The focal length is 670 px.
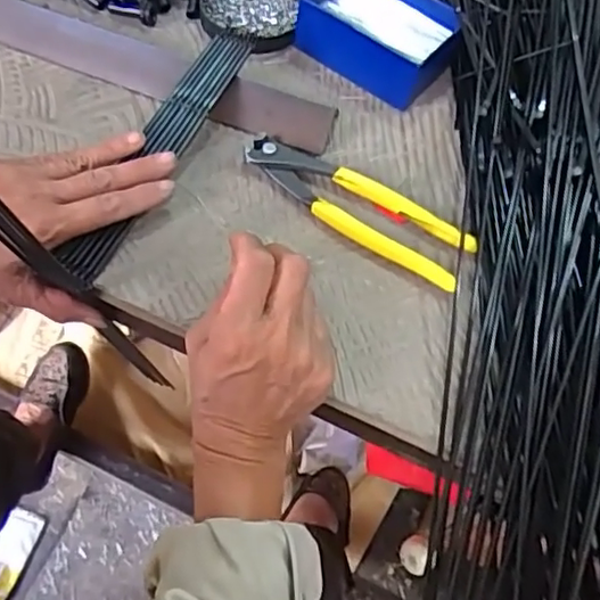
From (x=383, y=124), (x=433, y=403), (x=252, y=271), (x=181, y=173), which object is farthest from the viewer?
(x=383, y=124)

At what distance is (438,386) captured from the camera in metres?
0.40

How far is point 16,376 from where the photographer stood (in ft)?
3.53

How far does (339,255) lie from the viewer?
0.43 m

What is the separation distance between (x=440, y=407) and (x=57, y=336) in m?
0.83

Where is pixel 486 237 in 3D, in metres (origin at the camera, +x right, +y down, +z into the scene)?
(0.117, -0.040, 0.429)

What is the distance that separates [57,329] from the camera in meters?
1.08

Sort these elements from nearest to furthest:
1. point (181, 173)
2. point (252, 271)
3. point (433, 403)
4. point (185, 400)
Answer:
1. point (252, 271)
2. point (433, 403)
3. point (181, 173)
4. point (185, 400)

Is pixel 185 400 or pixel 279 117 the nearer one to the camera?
pixel 279 117

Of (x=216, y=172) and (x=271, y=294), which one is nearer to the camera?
(x=271, y=294)

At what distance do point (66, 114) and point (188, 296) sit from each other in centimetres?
17.1

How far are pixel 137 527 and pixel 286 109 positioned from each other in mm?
844

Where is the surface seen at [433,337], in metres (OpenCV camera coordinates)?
(0.079, 0.022, 0.412)

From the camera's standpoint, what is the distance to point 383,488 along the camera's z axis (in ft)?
3.69

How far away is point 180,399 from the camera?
44.50 inches

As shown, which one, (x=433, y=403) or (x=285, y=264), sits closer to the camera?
(x=285, y=264)

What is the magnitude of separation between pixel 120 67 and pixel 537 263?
0.32 m

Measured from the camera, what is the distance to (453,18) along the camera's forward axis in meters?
0.50

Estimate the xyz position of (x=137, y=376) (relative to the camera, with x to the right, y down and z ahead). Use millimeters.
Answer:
(-262, 122, 1072)

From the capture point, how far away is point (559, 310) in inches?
15.37

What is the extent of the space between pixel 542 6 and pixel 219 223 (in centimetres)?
30.3

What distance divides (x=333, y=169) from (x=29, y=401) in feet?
2.28

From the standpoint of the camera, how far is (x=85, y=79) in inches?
18.89
